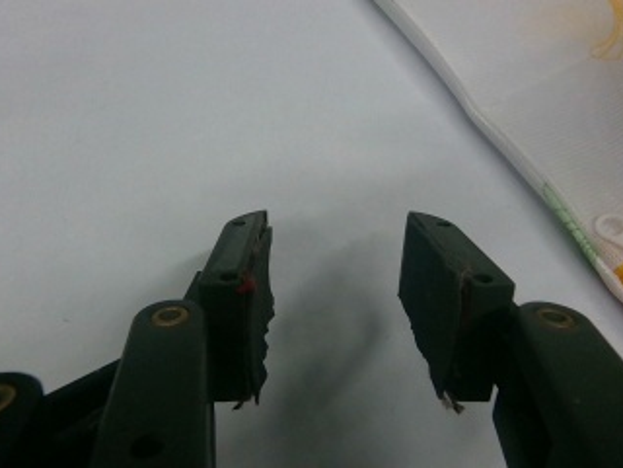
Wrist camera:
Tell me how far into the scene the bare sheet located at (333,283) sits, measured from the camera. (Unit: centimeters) Roughly 12.7 centimeters from the viewpoint.
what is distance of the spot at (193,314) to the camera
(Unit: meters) About 0.070 meters from the camera.
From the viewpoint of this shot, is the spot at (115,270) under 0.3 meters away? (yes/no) yes
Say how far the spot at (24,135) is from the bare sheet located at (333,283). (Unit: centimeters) It's about 12.5 centimeters.
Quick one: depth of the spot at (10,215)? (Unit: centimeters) Somewhere near 13.7 centimeters.
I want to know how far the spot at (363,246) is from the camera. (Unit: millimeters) Maybe 131 millimeters.
